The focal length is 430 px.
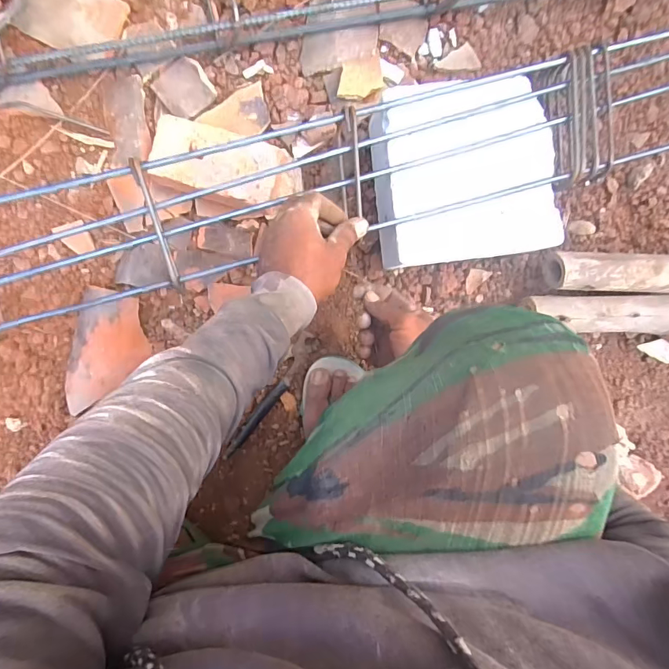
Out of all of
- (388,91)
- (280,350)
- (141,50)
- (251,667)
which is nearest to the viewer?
(251,667)

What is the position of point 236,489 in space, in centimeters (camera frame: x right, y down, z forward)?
(-14.8, 23.3, 64.1)

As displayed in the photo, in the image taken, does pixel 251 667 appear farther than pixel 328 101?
No

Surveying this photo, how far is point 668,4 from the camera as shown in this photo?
1.997 feet

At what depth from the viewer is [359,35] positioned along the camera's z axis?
579mm

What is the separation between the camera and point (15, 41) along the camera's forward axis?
558 mm

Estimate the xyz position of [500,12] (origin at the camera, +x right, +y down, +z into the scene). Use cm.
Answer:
(22.2, -43.0, 59.5)

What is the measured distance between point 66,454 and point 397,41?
2.032 ft

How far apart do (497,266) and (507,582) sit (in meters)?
0.503

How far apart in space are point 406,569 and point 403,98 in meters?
0.482

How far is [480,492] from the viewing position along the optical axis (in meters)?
0.213

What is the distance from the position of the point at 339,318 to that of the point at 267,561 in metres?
0.398

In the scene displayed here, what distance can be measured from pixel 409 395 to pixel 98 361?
51.1 cm

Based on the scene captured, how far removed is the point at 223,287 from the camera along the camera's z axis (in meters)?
0.611

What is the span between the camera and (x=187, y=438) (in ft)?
0.975

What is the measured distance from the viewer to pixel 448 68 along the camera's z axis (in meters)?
0.594

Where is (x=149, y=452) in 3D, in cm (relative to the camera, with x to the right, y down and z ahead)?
(-11.7, 7.5, 27.1)

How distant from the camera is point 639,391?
68.2 cm

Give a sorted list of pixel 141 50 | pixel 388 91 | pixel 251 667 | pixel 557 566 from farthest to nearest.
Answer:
pixel 141 50, pixel 388 91, pixel 557 566, pixel 251 667

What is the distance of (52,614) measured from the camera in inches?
7.63

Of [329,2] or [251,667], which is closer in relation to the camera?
[251,667]

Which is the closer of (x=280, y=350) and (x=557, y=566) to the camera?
(x=557, y=566)

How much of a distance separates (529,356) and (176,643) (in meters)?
0.249
